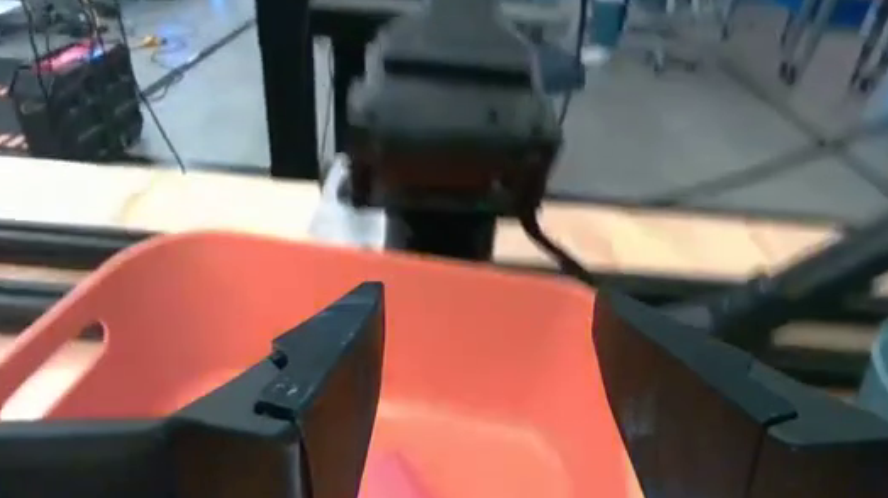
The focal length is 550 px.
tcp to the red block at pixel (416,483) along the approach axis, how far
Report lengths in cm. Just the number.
7.1
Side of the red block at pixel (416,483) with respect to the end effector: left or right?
left
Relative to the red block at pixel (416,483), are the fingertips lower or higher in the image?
higher
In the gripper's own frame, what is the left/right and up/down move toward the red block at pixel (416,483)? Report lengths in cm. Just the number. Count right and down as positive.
(-2.5, 11.7)
